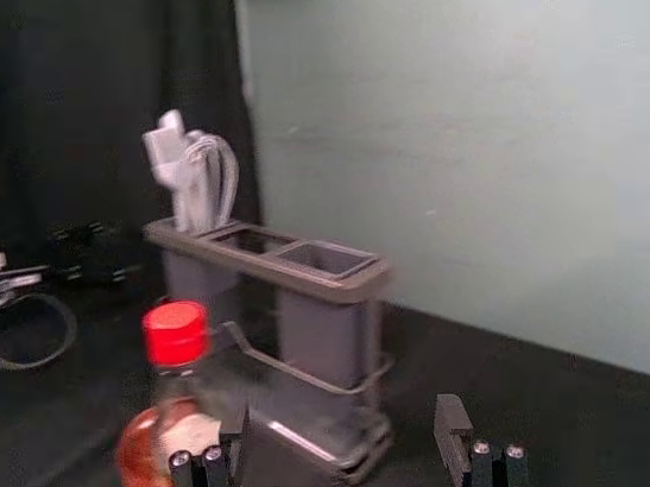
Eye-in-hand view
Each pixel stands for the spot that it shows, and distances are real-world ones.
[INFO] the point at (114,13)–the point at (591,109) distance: 829 millimeters
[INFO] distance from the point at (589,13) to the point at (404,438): 632 millimeters
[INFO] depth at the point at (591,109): 693 millimeters
